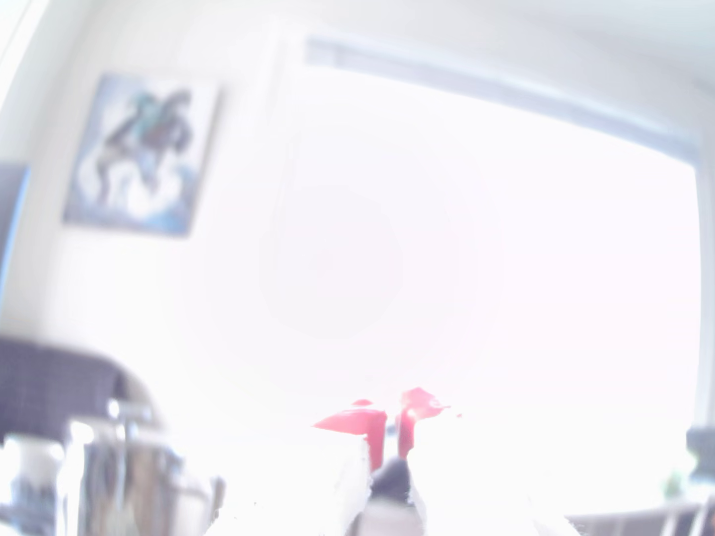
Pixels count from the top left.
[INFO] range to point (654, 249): 1.89 m.
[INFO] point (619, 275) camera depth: 1.85 m.
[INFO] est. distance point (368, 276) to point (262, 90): 0.68 m.
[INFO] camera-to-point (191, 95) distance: 1.82 m.
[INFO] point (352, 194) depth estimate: 1.81 m.
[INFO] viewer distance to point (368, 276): 1.75 m.
